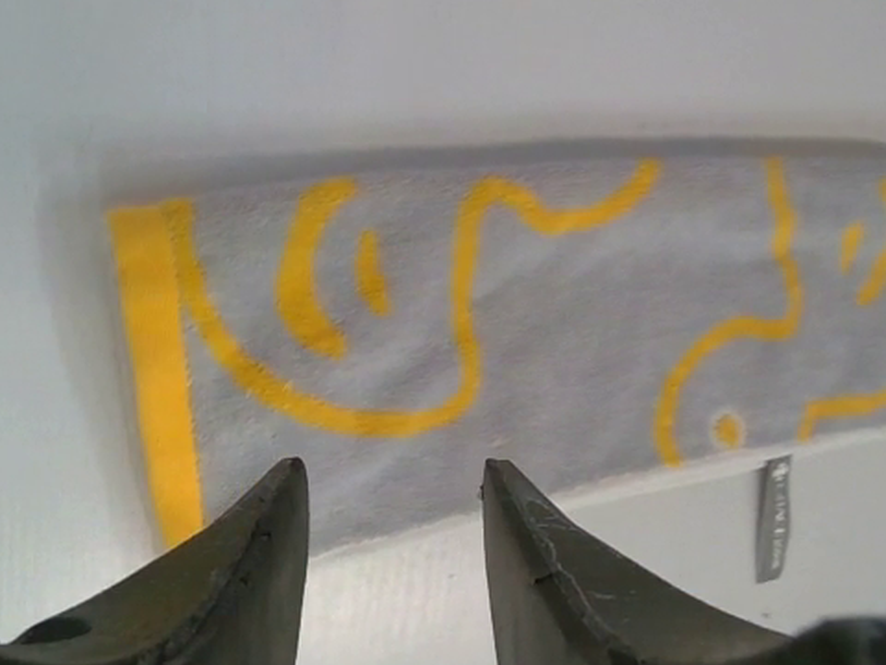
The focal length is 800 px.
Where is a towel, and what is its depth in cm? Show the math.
Pixel: (613, 318)
Endpoints: (638, 158), (678, 466)
Span in the image = sqrt((678 - 638)^2 + (466 - 158)^2) = 311 px
Real span: about 11.3 cm
Distance from the camera = focal length * real span / span in the image = 800 * 11.3 / 311 = 29.1 cm
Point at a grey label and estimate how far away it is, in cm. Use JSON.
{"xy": [776, 471], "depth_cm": 32.6}
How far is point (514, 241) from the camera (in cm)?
25.8
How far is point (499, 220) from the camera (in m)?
0.255
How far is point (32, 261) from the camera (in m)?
0.212
